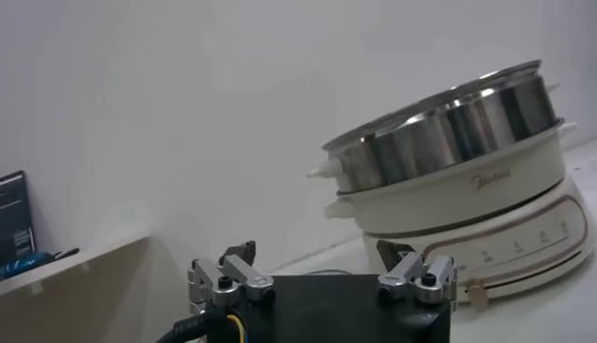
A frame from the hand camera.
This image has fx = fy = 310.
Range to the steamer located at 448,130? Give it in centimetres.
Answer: ~30.4 cm
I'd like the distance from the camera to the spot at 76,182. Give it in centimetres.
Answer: ~73.9 cm
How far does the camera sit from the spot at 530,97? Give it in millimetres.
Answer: ~311 mm
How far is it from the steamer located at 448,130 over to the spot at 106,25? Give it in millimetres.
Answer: ~816 mm
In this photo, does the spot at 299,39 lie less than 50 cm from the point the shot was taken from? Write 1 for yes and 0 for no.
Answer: 0
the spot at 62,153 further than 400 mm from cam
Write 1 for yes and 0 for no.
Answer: 1
